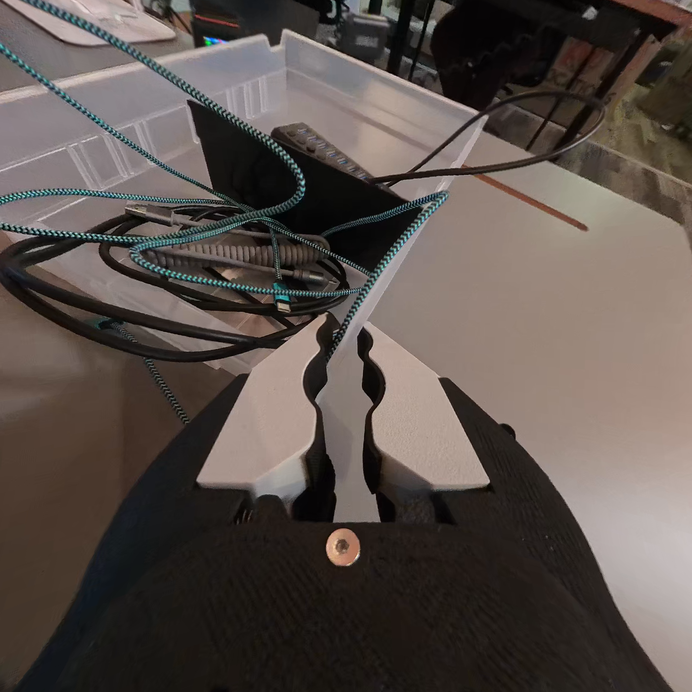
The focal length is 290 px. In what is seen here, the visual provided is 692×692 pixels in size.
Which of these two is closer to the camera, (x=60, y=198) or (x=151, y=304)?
(x=151, y=304)

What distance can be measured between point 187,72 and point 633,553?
0.477m

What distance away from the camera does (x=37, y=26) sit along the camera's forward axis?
1.319 ft

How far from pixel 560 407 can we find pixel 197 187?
381mm

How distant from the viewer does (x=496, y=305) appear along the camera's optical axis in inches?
11.24

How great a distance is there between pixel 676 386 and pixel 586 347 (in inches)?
3.40

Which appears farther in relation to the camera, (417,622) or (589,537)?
(589,537)

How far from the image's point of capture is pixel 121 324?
0.191 metres

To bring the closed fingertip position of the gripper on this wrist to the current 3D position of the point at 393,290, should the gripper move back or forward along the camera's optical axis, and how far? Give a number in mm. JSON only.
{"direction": "forward", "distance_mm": 116}

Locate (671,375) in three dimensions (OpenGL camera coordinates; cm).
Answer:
(31.1, -2.8, -27.7)

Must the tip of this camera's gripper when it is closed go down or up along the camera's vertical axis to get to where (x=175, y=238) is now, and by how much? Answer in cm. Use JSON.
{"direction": "up", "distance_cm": 4.8}

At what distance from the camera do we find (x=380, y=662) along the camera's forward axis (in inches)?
1.52

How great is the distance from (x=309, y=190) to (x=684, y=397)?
37.6 cm

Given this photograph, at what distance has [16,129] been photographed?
17.2 cm

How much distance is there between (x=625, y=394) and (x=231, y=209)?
36.7 cm

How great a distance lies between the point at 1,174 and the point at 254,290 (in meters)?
0.170

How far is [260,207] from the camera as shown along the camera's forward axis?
238 millimetres

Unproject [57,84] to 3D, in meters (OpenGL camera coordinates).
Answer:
(-0.176, 0.159, -0.176)

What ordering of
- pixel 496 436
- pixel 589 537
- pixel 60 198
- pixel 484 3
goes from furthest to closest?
pixel 484 3, pixel 60 198, pixel 589 537, pixel 496 436

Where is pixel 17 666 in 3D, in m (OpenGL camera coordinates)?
(-0.132, -0.129, -0.117)

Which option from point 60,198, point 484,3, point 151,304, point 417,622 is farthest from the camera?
point 484,3

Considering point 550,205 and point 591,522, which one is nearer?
point 591,522

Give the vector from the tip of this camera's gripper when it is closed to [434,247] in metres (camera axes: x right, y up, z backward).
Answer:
(0.097, 0.094, -0.162)

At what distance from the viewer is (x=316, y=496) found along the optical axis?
0.544 feet

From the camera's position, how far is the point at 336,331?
0.432 ft

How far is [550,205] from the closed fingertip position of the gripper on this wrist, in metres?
0.438

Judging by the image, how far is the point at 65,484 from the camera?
0.150 meters
